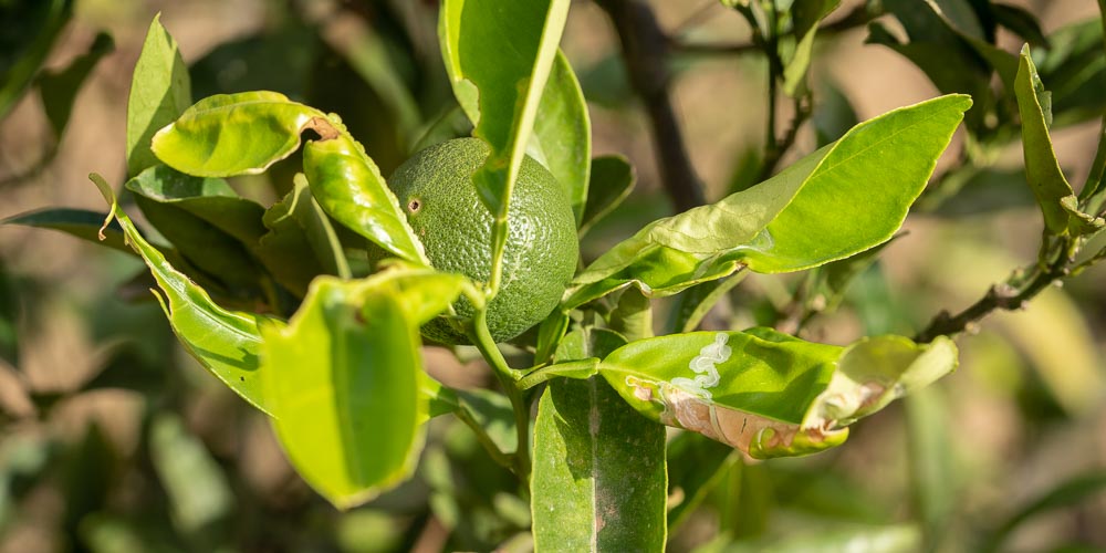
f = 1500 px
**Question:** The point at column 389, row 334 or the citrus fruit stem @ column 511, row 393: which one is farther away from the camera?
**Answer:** The citrus fruit stem @ column 511, row 393

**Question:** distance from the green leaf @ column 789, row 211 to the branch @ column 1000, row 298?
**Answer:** 7.8 cm

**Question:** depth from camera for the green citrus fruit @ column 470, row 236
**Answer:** 30.9 cm

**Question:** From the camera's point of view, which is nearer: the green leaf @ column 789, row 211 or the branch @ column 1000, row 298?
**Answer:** The green leaf

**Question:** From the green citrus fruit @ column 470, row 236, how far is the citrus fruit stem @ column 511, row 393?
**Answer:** 3.8 cm

